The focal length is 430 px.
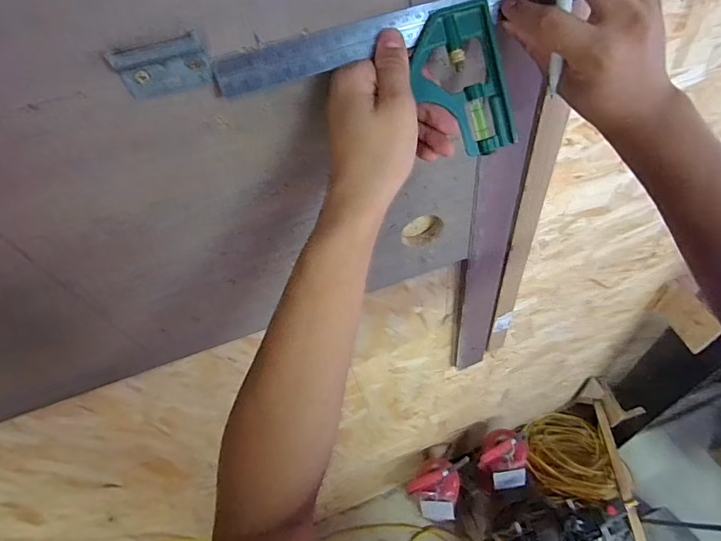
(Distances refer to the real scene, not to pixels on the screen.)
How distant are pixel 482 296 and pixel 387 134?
440 millimetres

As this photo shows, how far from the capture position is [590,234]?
665 mm

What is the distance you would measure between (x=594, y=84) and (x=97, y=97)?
325 mm

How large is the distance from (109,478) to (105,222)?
59.0 cm

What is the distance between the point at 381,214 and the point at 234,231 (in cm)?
17.2

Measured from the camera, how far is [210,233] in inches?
15.83

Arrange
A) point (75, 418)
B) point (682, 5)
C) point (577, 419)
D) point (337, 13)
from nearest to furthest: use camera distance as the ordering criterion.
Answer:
point (337, 13)
point (682, 5)
point (75, 418)
point (577, 419)

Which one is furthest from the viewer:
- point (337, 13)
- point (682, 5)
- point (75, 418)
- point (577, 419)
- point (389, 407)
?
point (577, 419)

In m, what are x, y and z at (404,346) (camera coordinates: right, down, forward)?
(0.079, 0.132, 0.744)

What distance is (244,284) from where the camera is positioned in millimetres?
463

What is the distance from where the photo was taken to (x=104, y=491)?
0.79 meters

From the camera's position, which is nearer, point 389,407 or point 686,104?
point 686,104

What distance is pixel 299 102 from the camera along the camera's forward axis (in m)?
0.33

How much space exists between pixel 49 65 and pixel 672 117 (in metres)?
0.41

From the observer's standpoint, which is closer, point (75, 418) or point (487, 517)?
point (75, 418)

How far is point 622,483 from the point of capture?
133.2 cm

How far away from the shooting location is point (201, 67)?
28.9 cm

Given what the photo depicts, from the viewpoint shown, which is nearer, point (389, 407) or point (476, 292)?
point (476, 292)

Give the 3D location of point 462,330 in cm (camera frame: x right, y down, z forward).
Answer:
(18.0, 10.5, 73.8)

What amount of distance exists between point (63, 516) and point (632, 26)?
1.07 meters

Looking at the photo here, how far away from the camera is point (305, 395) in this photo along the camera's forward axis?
0.31 metres

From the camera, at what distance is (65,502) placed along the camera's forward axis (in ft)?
2.52

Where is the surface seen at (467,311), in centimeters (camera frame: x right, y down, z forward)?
(17.4, 6.5, 67.7)
